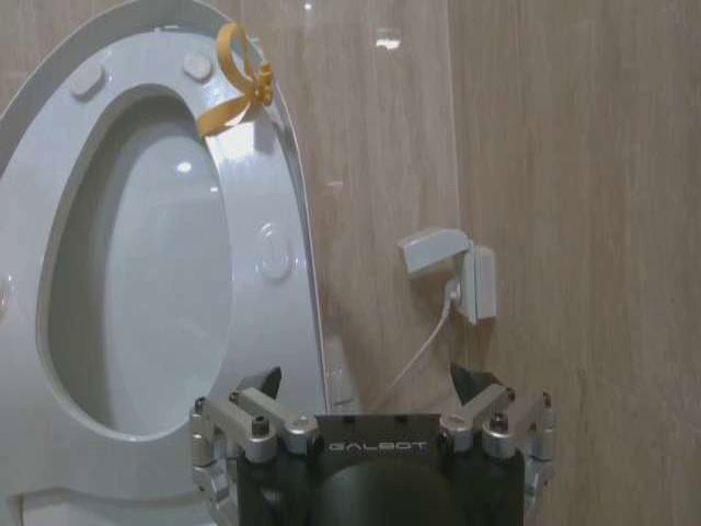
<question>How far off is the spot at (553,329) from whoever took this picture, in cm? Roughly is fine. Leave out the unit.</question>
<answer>45</answer>
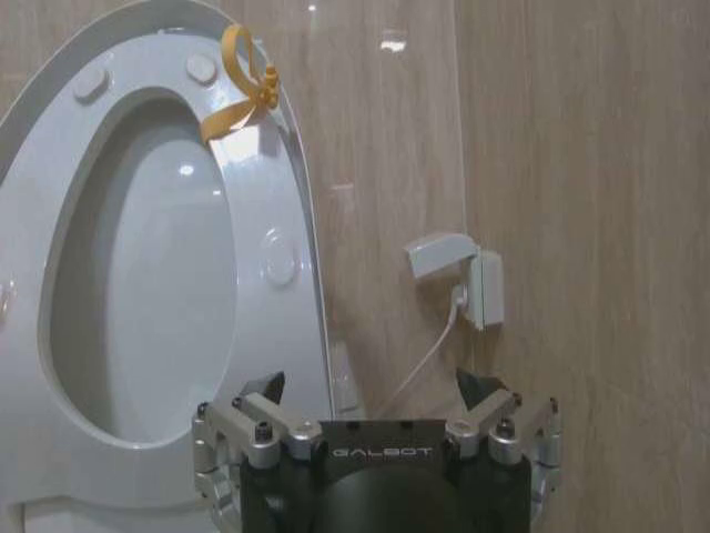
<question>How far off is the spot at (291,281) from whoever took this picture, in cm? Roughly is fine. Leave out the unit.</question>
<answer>36</answer>
